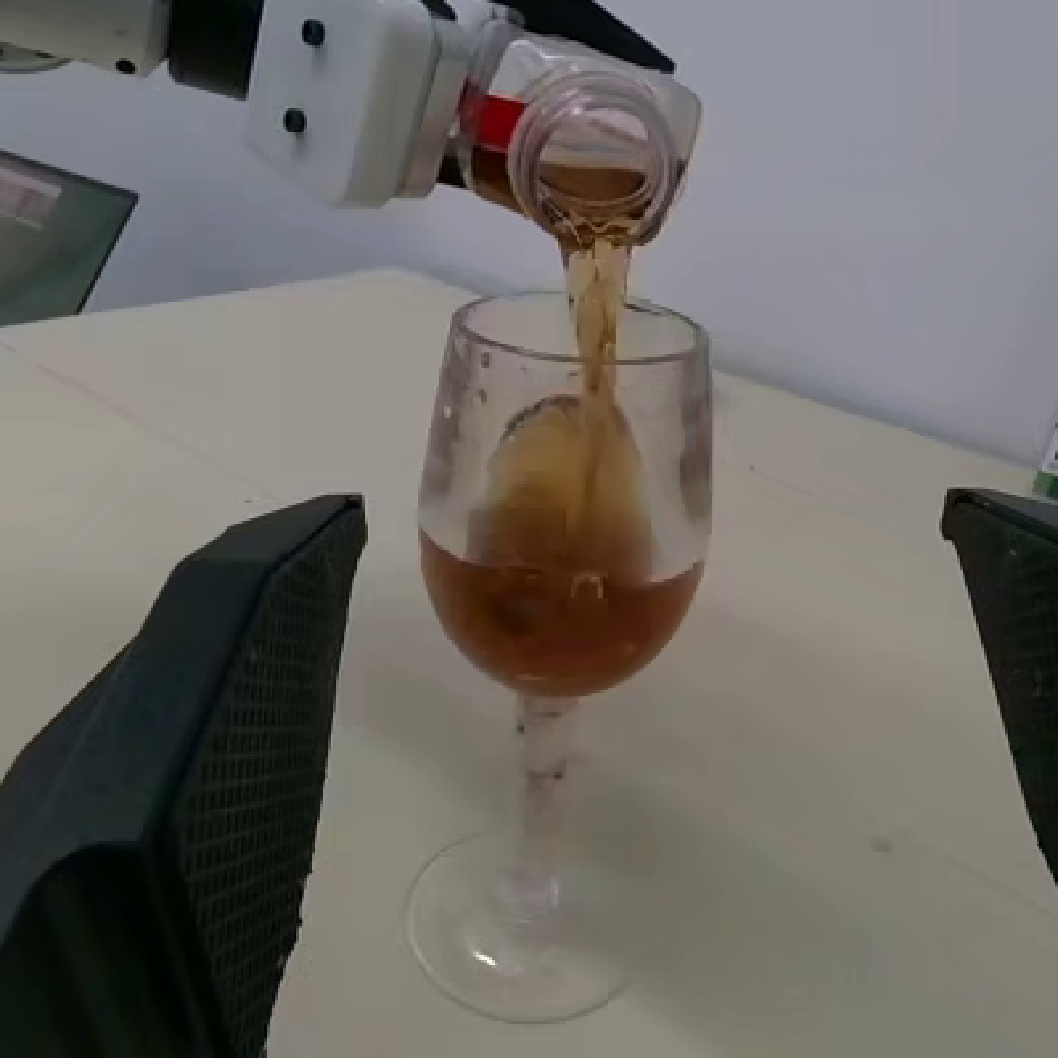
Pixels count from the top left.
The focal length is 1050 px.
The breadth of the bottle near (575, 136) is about 0.054 m.
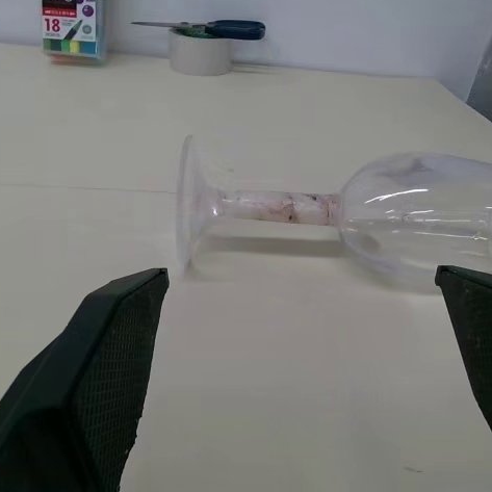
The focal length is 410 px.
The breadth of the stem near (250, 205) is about 0.015 m.
